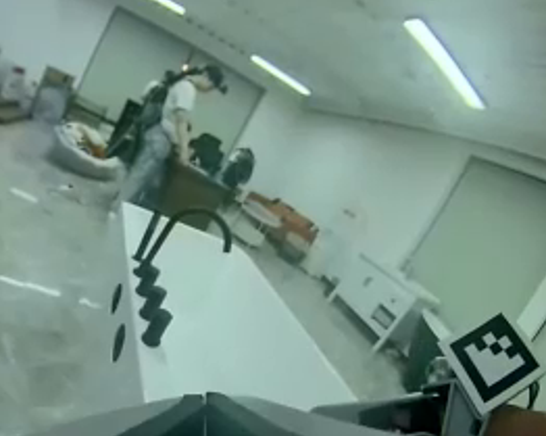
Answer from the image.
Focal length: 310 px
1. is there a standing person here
yes
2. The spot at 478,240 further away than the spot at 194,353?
yes
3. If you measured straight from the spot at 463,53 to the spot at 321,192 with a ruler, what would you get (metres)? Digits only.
3.16
